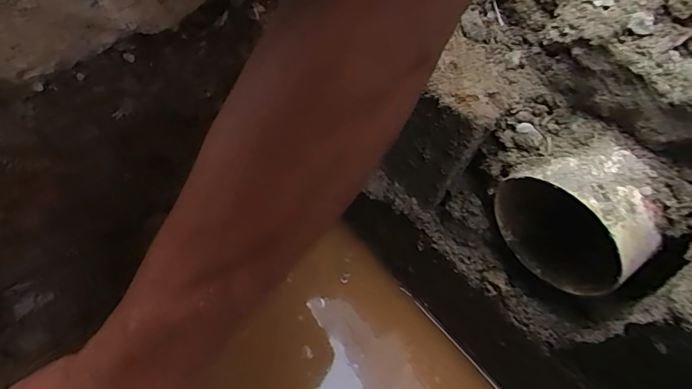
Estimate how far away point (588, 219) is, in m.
0.365
